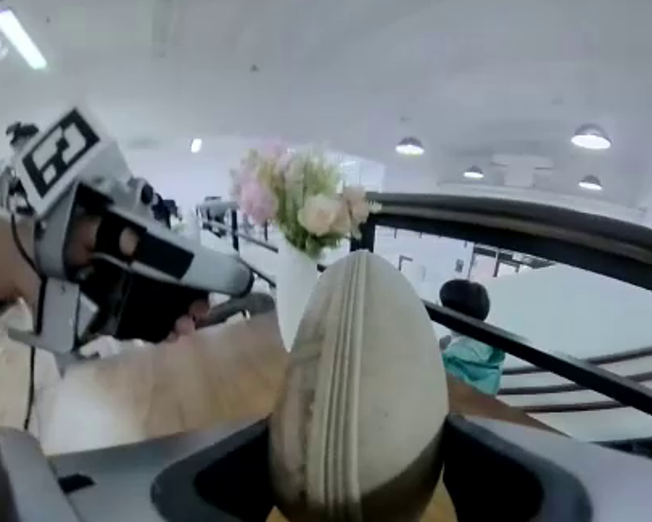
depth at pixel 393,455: 6.7cm.
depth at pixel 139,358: 38.5cm.
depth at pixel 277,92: 384.3cm.
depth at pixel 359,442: 6.7cm.
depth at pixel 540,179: 434.6cm.
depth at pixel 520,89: 272.3cm.
